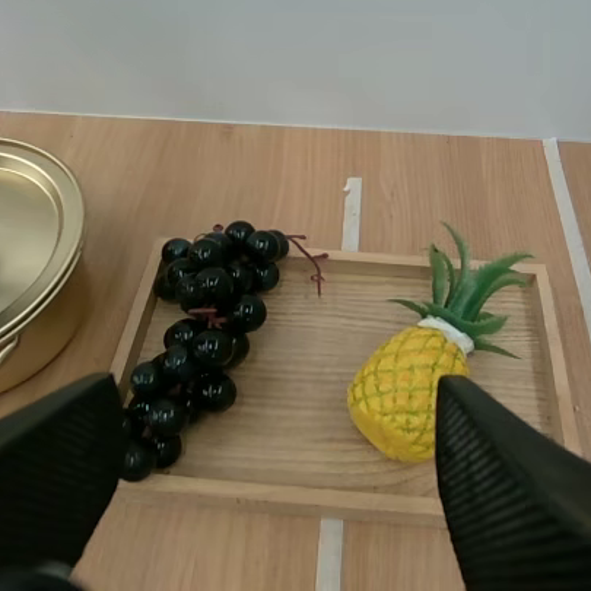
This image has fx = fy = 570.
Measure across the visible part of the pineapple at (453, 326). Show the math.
Physical size ≈ 12.3 cm
Opposite edges: (371, 441), (505, 255)
Size in the image = √((505 - 371)² + (441 - 255)²) = 229 px
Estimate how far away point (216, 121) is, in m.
0.493
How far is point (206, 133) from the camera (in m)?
0.483
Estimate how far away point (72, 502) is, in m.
0.095
